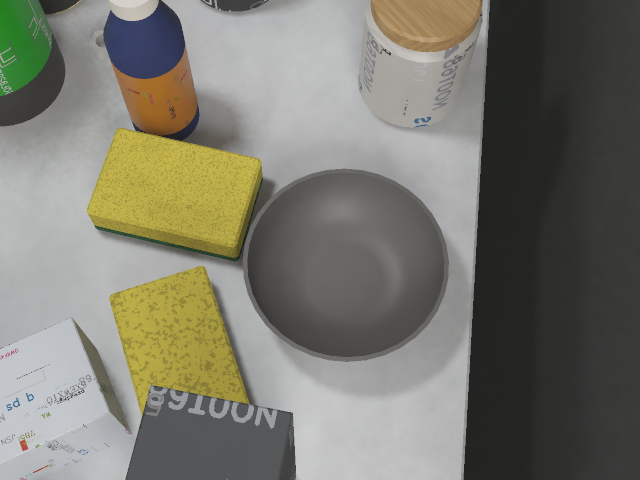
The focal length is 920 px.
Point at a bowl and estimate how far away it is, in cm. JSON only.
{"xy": [345, 265], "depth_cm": 63.4}
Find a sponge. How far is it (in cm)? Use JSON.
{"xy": [176, 194], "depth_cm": 62.5}
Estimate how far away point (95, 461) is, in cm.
58.5
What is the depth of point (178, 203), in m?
0.622
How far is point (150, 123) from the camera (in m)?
0.643
